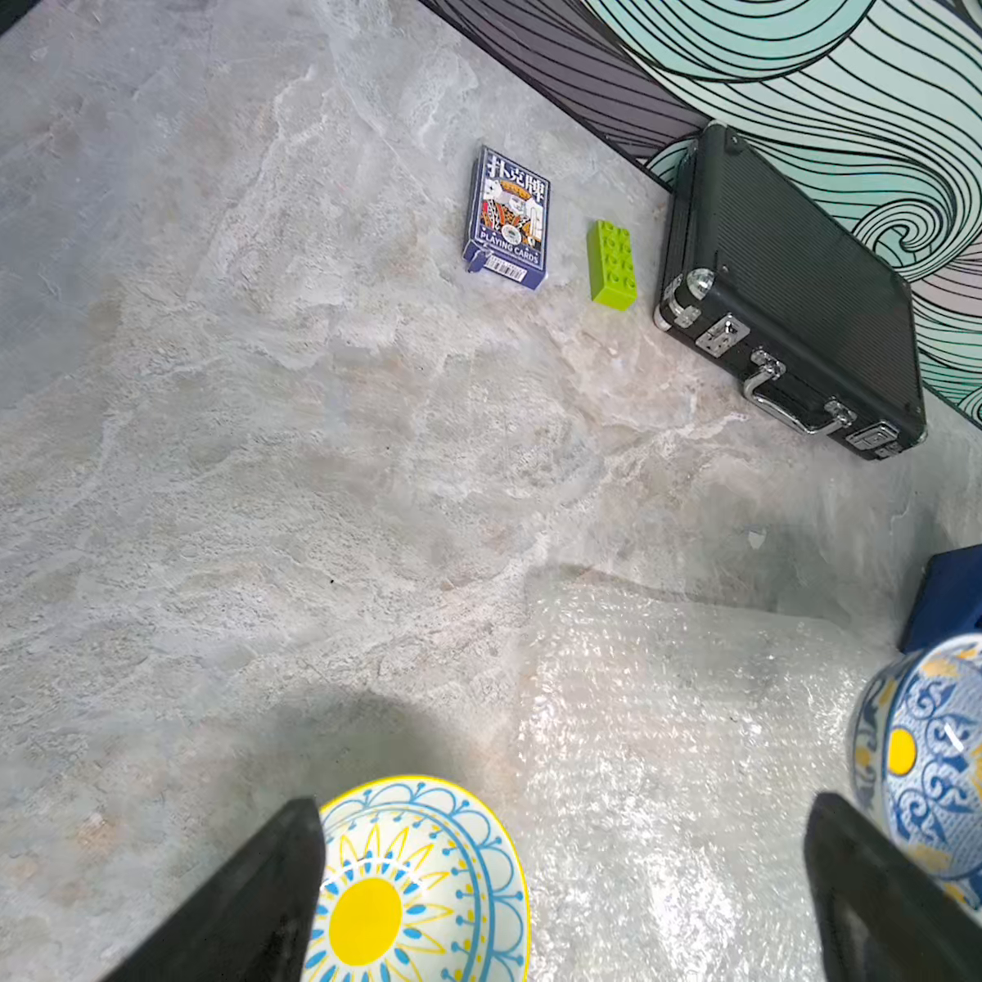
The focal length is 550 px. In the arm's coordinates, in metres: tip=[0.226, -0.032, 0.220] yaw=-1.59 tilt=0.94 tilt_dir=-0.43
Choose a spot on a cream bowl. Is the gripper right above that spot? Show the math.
Cream bowl: at (417, 885)
Going straight down, the gripper lands at: (353, 751)
Offset right in the picture ≈ 0.034 m
Offset up in the picture ≈ -0.054 m
Picture right, in the arm's axes = (cos(yaw), sin(yaw)) = (cos(-1.59), sin(-1.59)) = (-0.019, -1.000)
Picture up, in the arm's axes = (-sin(yaw), cos(yaw)) = (1.000, -0.019)
Move = offset right × picture right + offset up × picture up = 0.034 × (-0.019, -1.000) + (-0.054) × (1.000, -0.019) = (-0.055, -0.033) m
New position = tip + move = (0.226, -0.032) + (-0.055, -0.033) = (0.171, -0.065) m
Distance to move = √((-0.055)² + (-0.033)²) = 0.064 m
Lined up (within 0.02 m)? 0.064 ≥ 0.02, so no
